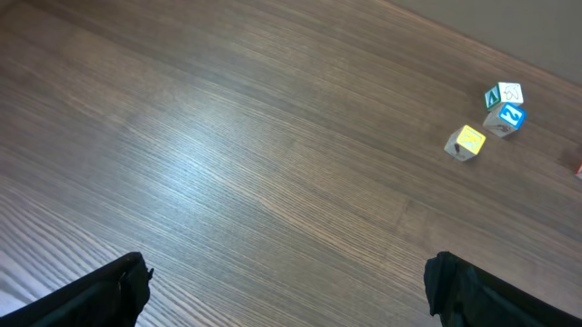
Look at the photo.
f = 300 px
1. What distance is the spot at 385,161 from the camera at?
Somewhere near 39.0 cm.
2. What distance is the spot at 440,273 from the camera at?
Somewhere near 9.0 cm.
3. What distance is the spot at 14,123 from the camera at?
Somewhere near 38.3 cm.
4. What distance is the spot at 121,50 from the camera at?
Somewhere near 42.4 cm.
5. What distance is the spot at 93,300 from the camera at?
Somewhere near 7.0 cm.
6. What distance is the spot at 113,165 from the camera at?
Somewhere near 37.2 cm.
